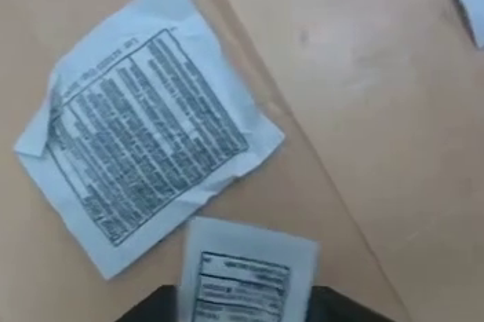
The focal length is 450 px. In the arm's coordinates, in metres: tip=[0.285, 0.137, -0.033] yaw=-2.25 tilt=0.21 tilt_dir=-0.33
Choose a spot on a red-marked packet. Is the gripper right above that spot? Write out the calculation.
Red-marked packet: pixel (248, 264)
Going straight down, the gripper lands at: (244, 303)
Error right in the picture ≈ 0.000 m
Error up in the picture ≈ 0.016 m
Picture right, in the arm's axes = (cos(yaw), sin(yaw)) = (cos(-2.25), sin(-2.25)) = (-0.628, -0.778)
Picture up, in the arm's axes = (-sin(yaw), cos(yaw)) = (0.778, -0.628)
Move = error right × picture right + error up × picture up = 0.000 × (-0.628, -0.778) + 0.016 × (0.778, -0.628) = (0.012, -0.010) m
Target = tip + move = (0.285, 0.137) + (0.012, -0.010) = (0.297, 0.127) m
Length of the move = √(0.012² + (-0.010)²) = 0.016 m
Lined up (within 0.02 m)? 0.016 < 0.02, so yes
